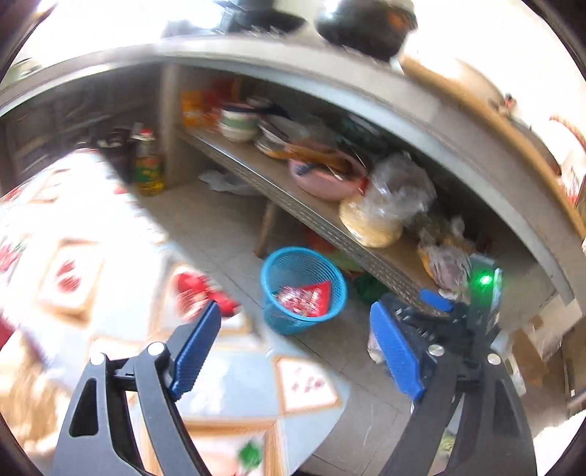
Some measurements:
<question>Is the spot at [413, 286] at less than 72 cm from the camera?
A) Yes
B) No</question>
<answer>A</answer>
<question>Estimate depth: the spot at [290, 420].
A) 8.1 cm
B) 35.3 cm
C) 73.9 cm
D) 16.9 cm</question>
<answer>D</answer>
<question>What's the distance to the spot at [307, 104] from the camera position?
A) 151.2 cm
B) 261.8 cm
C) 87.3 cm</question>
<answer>C</answer>
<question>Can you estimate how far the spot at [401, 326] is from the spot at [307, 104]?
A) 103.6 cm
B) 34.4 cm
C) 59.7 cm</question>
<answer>A</answer>
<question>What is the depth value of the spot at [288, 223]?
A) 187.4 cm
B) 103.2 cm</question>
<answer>B</answer>
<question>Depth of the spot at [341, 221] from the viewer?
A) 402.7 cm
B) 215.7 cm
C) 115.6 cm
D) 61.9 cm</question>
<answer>D</answer>
